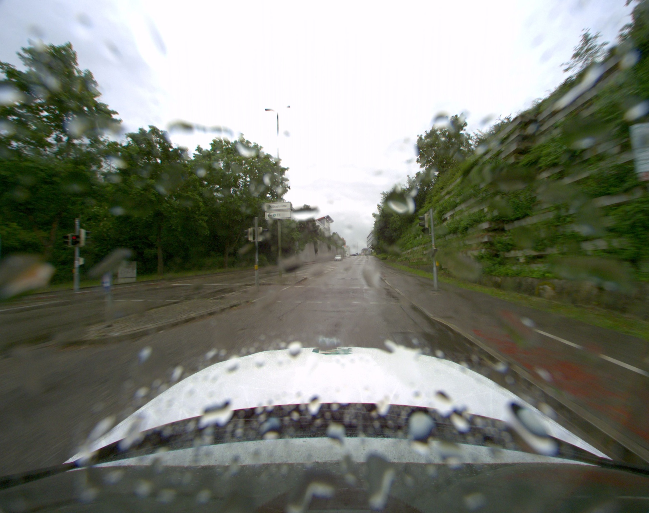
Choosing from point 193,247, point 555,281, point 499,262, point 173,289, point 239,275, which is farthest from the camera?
point 193,247

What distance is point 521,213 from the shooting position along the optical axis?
30.8 ft

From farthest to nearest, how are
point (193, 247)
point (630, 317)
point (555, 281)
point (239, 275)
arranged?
point (193, 247)
point (239, 275)
point (555, 281)
point (630, 317)

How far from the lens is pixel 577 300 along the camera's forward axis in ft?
19.8

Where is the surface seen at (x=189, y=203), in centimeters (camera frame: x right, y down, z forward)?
(-1001, -362, 1738)

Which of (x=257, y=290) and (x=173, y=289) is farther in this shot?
(x=173, y=289)

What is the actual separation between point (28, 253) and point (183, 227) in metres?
9.03

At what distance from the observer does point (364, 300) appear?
8.32 meters

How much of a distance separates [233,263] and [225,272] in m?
7.90

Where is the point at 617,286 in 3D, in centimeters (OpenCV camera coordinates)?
(623, 68, 524)

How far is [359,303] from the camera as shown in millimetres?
7768

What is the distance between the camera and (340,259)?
58726mm

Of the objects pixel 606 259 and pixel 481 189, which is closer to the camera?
pixel 606 259

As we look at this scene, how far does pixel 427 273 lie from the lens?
1642 centimetres

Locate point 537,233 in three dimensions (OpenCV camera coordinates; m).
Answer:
(7.13, -0.73, 8.31)

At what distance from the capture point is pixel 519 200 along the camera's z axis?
999 cm

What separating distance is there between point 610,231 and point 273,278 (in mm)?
16042

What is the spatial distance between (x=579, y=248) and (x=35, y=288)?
24.1 meters

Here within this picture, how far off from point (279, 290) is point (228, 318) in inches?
187

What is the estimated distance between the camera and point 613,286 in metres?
5.30

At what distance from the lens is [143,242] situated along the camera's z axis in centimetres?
2232

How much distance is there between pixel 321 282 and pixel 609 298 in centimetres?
1110

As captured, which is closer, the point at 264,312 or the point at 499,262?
the point at 264,312
